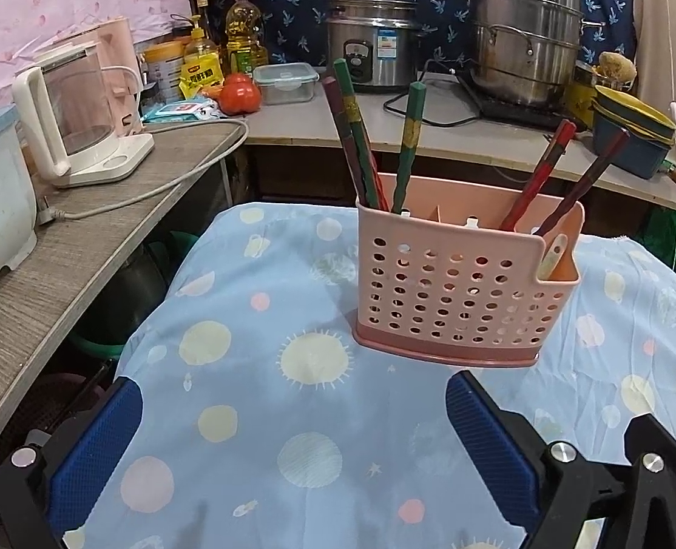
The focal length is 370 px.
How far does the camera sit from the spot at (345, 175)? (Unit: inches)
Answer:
31.7
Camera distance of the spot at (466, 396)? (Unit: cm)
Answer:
10.1
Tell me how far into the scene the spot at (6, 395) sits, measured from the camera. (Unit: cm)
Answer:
20.9
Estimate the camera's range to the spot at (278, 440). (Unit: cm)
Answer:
27.3
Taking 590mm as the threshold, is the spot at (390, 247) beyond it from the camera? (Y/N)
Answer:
N
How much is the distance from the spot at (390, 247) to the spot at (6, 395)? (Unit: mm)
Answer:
341
